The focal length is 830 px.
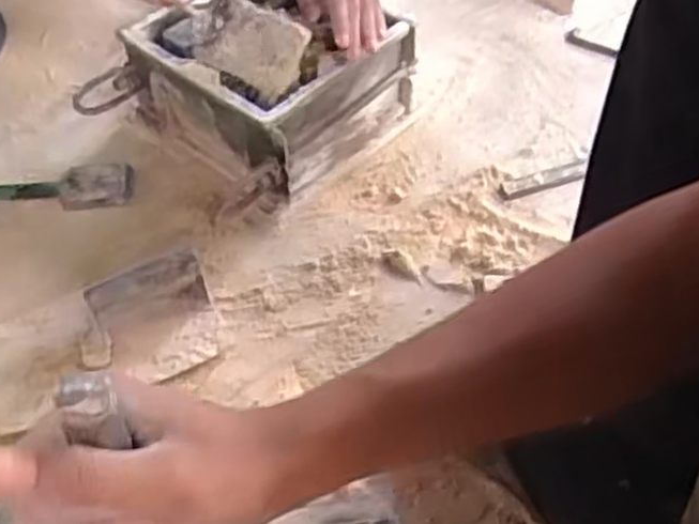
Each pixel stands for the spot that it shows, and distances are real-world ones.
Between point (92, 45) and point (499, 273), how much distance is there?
622 millimetres

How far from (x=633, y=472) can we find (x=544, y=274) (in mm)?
231

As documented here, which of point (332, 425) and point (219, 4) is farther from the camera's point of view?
point (219, 4)

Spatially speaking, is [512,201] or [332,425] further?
[512,201]

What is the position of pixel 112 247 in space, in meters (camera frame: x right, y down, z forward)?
(-0.244, -0.015, 0.849)

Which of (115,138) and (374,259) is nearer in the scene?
(374,259)

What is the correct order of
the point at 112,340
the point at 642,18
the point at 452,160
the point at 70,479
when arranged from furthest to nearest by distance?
the point at 452,160 > the point at 112,340 > the point at 642,18 > the point at 70,479

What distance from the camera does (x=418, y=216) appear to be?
879 millimetres

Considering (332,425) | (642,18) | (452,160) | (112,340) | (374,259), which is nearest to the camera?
(332,425)

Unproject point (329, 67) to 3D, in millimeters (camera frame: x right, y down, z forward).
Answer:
(-20, -193, 825)

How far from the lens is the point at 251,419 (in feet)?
1.10

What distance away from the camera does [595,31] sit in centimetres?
110.0

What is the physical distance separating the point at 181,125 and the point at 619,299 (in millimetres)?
622

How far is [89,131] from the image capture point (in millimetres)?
955

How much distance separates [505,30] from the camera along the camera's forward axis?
1.10 m

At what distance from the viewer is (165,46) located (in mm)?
866

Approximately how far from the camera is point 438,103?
1.01 m

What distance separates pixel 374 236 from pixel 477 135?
210mm

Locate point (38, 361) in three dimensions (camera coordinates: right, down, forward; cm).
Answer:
(-28.8, 9.2, 75.5)

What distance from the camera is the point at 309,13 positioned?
0.89 m

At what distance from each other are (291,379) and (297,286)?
10.6cm

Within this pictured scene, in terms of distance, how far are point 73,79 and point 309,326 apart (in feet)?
1.60

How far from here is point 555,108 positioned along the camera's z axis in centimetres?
99.7
